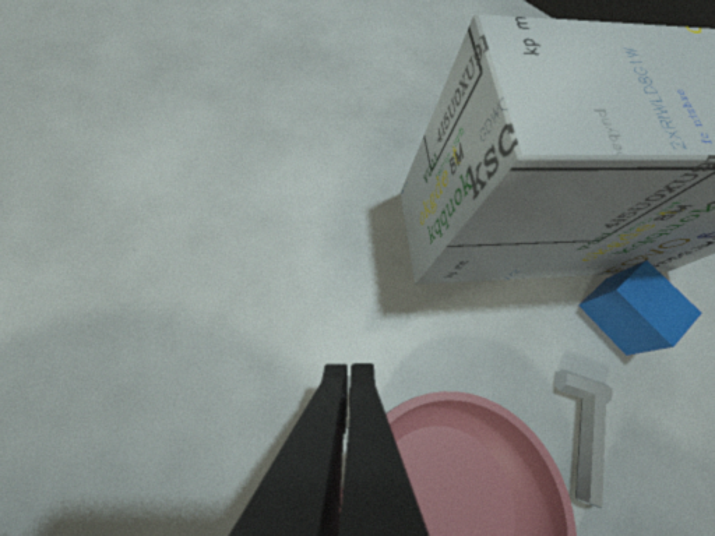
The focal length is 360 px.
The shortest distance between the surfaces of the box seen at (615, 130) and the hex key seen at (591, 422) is 4.2 centimeters.
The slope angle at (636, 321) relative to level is 89°.
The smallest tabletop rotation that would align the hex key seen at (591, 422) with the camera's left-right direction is 72°.
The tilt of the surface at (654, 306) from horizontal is 0°.
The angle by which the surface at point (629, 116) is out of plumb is 90°.
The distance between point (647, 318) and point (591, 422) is 4.7 centimeters.
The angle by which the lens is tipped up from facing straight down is 23°.
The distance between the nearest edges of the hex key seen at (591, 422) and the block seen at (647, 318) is 2.1 centimeters.
